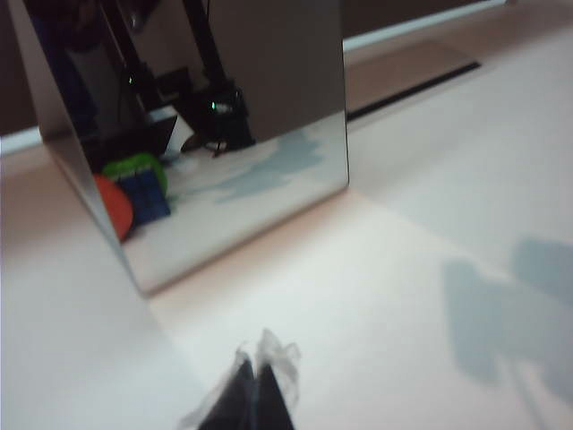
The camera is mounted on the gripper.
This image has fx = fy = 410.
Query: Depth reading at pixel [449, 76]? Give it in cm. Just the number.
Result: 53.6
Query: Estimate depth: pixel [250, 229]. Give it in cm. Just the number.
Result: 31.3
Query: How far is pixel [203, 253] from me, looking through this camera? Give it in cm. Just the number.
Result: 29.2
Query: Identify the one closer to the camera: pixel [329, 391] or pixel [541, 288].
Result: pixel [329, 391]
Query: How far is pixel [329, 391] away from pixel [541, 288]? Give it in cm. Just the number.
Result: 17.7
